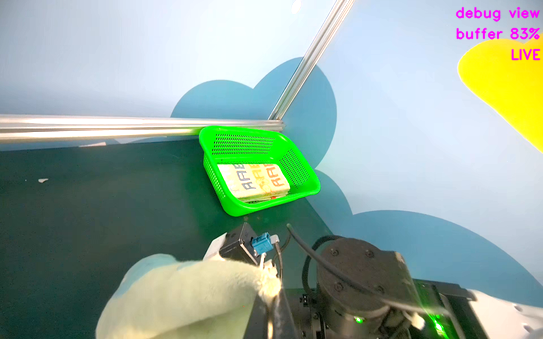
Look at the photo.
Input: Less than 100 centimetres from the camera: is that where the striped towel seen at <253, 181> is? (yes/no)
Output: Yes.
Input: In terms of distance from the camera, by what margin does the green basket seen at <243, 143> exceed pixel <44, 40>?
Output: Approx. 34.3 centimetres.
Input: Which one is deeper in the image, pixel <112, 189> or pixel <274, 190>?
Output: Pixel <274, 190>.
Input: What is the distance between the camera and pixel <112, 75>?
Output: Approx. 35.7 centimetres.
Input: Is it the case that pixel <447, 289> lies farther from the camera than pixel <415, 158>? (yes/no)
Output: No.
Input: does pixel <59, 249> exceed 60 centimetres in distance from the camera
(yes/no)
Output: No.
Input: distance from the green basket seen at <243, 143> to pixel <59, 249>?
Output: Approx. 46.4 centimetres.
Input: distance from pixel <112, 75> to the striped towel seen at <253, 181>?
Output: Approx. 38.5 centimetres.
